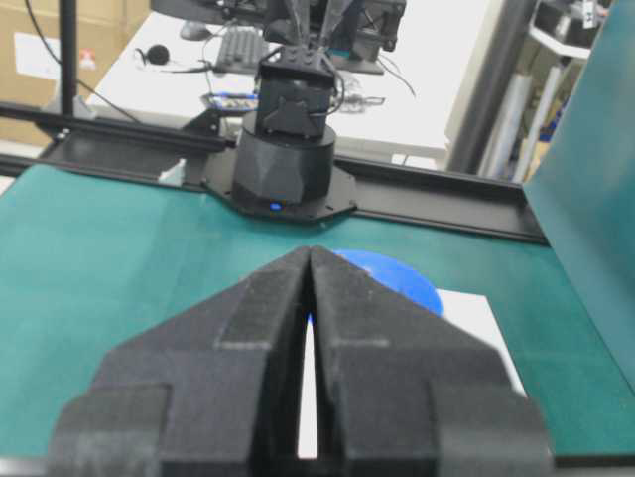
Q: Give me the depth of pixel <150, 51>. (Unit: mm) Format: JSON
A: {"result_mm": 1164}
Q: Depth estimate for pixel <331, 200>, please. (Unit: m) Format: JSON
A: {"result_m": 0.755}
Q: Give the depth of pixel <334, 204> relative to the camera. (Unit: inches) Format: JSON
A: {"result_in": 29.4}
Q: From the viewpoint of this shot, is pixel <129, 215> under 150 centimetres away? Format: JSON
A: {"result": true}
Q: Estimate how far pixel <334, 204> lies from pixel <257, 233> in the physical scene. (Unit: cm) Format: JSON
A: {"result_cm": 10.6}
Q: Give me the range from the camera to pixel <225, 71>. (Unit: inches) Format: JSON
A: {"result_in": 46.1}
